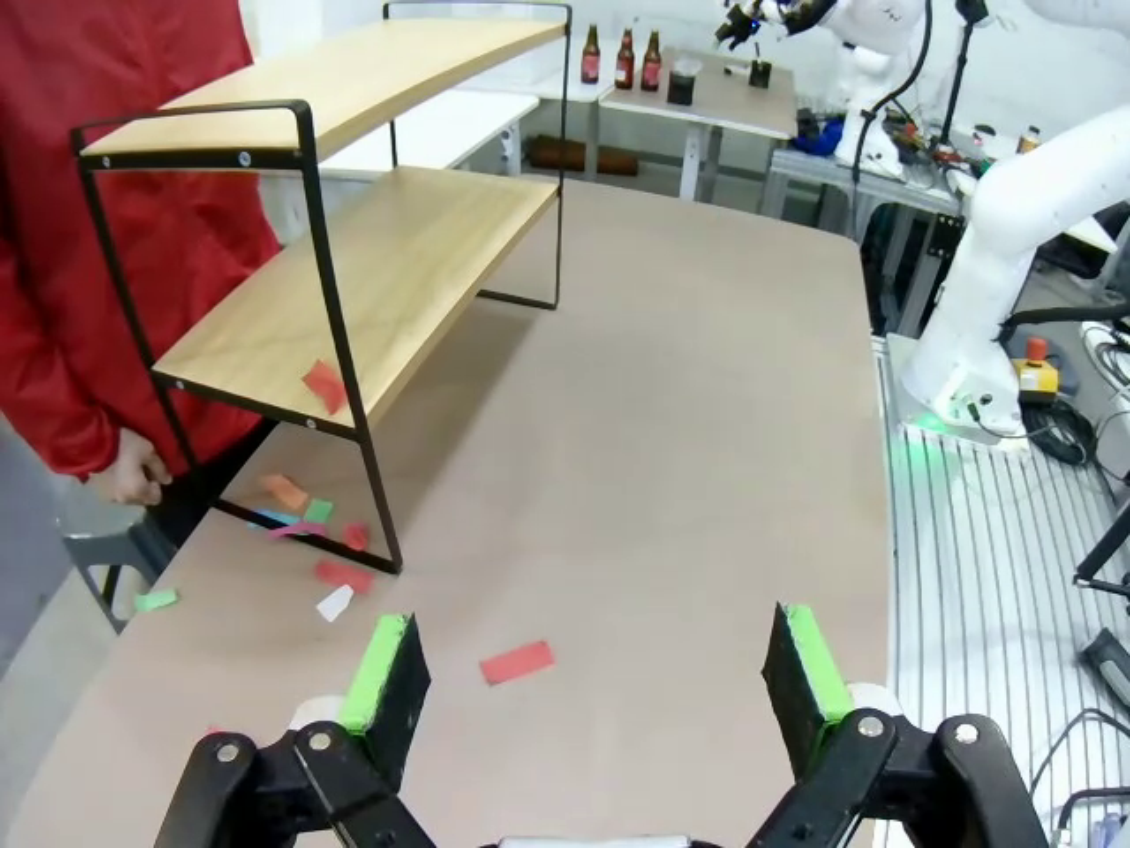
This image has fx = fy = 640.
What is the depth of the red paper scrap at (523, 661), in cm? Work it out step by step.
Real size ≈ 5.4 cm
Edges: (482, 676), (552, 651)
Apparent size = √((552 − 482)² + (676 − 651)²) = 74 px
Depth = focal length × real size / apparent size = 640 × 5.4 / 74 = 46.7 cm
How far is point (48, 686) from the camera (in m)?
1.130
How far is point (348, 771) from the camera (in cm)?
8.6
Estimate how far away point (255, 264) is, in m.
0.703
